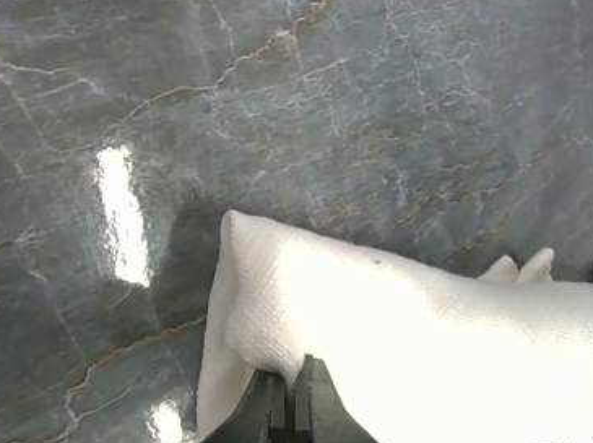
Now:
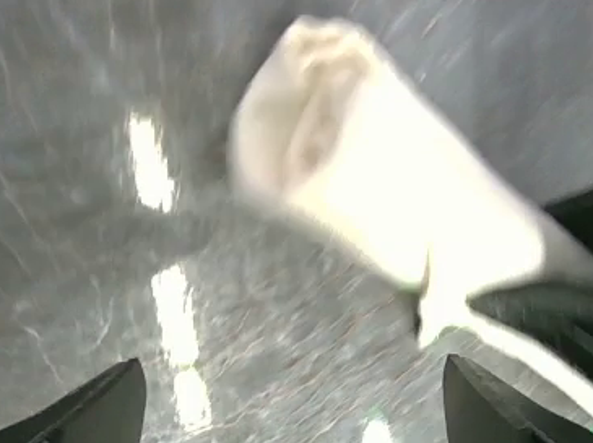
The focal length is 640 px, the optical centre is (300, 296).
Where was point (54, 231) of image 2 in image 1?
[67, 134]
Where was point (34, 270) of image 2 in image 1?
[42, 188]
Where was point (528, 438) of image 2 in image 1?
on the gripper
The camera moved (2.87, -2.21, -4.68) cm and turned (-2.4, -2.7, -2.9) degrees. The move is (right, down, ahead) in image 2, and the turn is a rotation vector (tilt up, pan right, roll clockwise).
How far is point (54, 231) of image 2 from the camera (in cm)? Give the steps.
Same point in image 1: (67, 134)
Lens distortion: small
Corrected for the turn = (67, 134) rotated by (2.4, 2.7, 2.9) degrees = (107, 97)
Disparity in y = 97 − 231 = -134 px
Pixels from centre = 97 − 296 = -199 px
Depth = (focal length × move down − pixels from centre × move ahead) ÷ disparity = (640 × (-2.21) − (-199) × (-4.68)) ÷ (-134) = (-1414.4 − 931.32) ÷ (-134) = -2345.72 ÷ (-134) = 17.5 cm
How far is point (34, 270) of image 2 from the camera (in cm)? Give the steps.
Same point in image 1: (42, 188)
Lens distortion: small
Corrected for the turn = (42, 188) rotated by (2.4, 2.7, 2.9) degrees = (81, 150)
Disparity in y = 150 − 270 = -120 px
Pixels from centre = 150 − 296 = -146 px
Depth = (focal length × move down − pixels from centre × move ahead) ÷ disparity = (640 × (-2.21) − (-146) × (-4.68)) ÷ (-120) = (-1414.4 − 683.28) ÷ (-120) = -2097.68 ÷ (-120) = 17.5 cm
